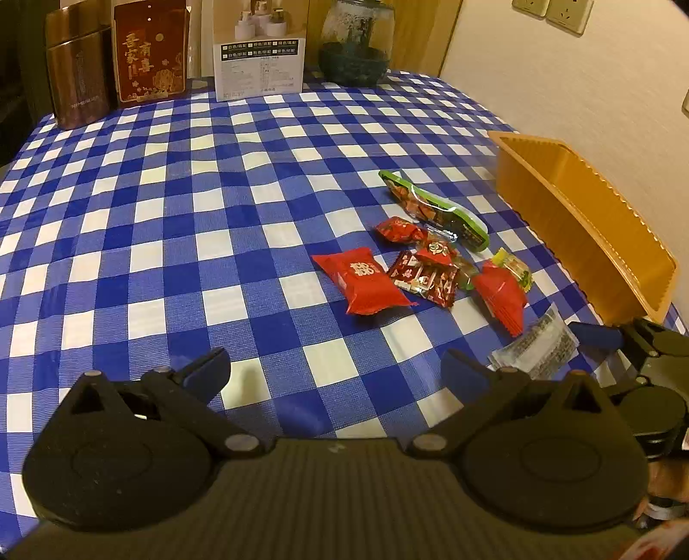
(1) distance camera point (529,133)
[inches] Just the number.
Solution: 19.2
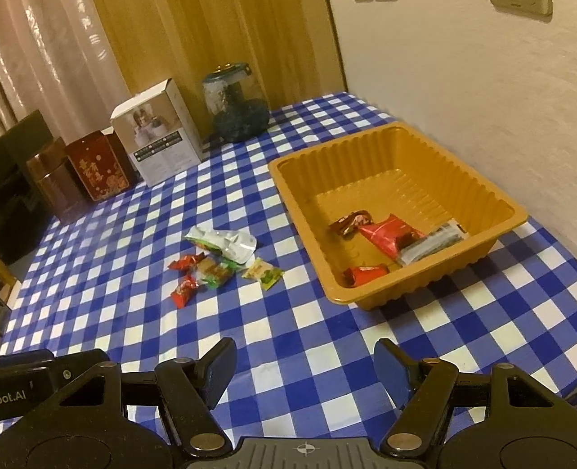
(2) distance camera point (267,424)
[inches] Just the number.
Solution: 9.9
